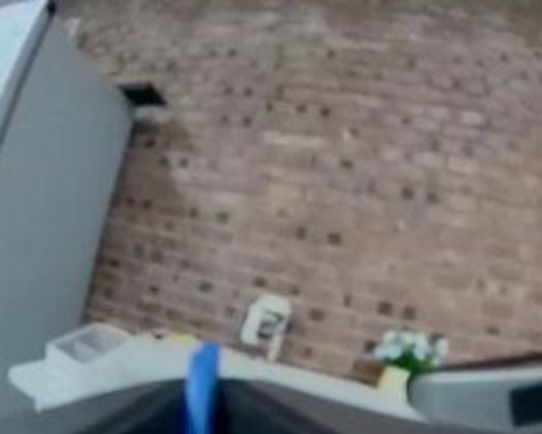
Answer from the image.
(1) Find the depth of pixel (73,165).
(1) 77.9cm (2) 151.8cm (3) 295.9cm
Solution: 1
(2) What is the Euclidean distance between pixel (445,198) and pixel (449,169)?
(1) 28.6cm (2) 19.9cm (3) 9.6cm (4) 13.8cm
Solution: 3
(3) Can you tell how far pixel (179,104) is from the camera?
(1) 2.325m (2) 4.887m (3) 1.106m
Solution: 3
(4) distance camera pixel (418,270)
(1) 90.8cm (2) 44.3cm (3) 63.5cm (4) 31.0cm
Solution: 1
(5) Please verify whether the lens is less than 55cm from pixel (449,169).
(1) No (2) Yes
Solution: 1
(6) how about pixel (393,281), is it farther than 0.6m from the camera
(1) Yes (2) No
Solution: 1
